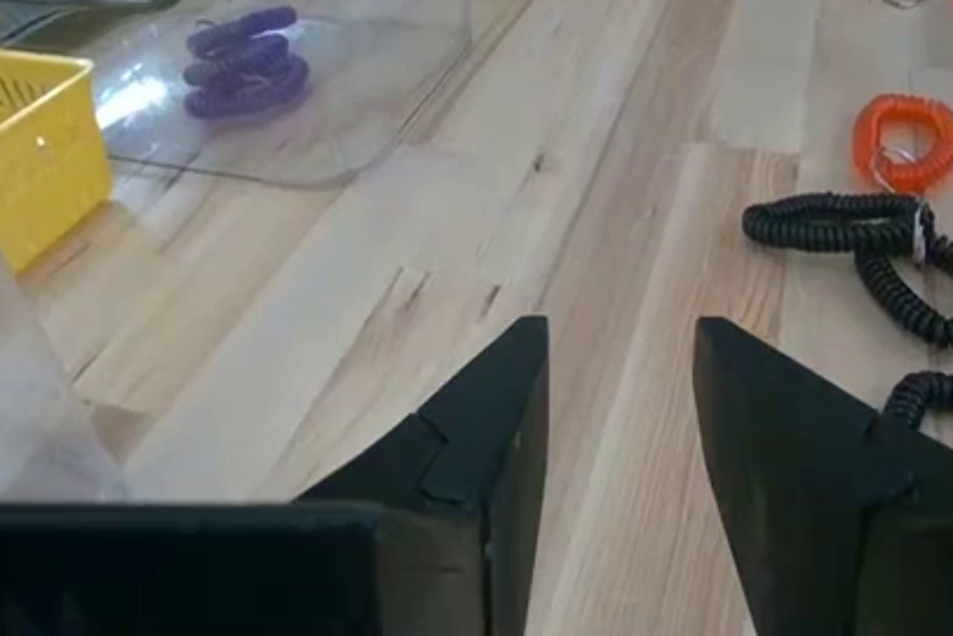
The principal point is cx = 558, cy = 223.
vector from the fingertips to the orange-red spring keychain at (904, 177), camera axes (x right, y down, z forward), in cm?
12.3, -3.6, 18.0
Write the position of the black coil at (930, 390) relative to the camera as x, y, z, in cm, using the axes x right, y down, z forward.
10.6, 4.8, 21.5
